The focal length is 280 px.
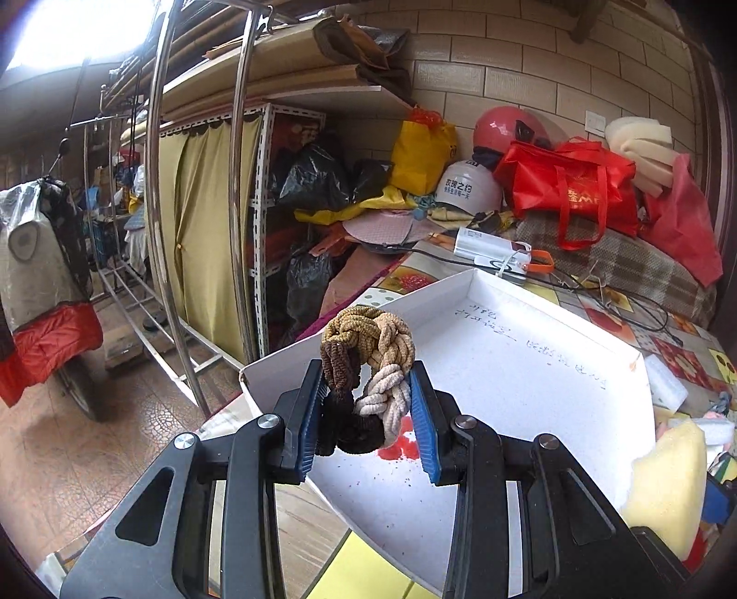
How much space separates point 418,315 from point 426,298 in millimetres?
18

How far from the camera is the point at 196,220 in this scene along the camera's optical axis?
0.967 meters

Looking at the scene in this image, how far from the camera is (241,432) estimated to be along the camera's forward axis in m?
0.069

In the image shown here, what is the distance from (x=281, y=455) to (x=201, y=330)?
1330 mm

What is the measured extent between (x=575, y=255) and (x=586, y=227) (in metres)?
0.081

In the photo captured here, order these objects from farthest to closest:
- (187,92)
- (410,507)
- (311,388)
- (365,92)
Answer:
1. (187,92)
2. (365,92)
3. (410,507)
4. (311,388)

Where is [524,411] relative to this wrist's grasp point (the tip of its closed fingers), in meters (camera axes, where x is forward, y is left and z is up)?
(0.054, -0.125, -0.051)

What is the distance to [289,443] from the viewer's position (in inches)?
2.71

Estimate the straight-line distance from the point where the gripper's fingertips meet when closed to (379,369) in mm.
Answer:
20

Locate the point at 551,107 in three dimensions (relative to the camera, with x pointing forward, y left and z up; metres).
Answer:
(0.653, -0.652, 0.677)

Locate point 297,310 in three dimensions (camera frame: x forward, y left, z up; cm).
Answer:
(99.1, 24.0, -3.1)

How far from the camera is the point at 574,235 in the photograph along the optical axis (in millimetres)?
535

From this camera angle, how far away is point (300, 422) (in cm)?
7.6

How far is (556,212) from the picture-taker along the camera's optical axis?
0.545 metres

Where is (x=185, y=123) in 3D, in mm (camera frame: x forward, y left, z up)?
(830, 744, 739)

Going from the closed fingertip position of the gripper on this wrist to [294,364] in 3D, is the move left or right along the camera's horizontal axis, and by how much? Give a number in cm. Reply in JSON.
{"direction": "left", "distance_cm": 4.3}

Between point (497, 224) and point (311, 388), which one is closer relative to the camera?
point (311, 388)

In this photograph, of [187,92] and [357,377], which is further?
[187,92]

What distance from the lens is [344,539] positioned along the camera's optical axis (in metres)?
0.104

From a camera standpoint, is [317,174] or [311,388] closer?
[311,388]

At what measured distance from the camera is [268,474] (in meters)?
0.061

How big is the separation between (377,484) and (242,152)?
93.5 centimetres

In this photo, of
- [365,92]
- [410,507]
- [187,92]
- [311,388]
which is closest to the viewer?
[311,388]

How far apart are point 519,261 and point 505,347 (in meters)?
0.263

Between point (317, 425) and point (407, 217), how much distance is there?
0.738 meters

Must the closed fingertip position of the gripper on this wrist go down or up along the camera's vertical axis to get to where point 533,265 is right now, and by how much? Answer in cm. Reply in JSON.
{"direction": "up", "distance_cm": 9.9}

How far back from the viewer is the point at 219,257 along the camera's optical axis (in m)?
0.950
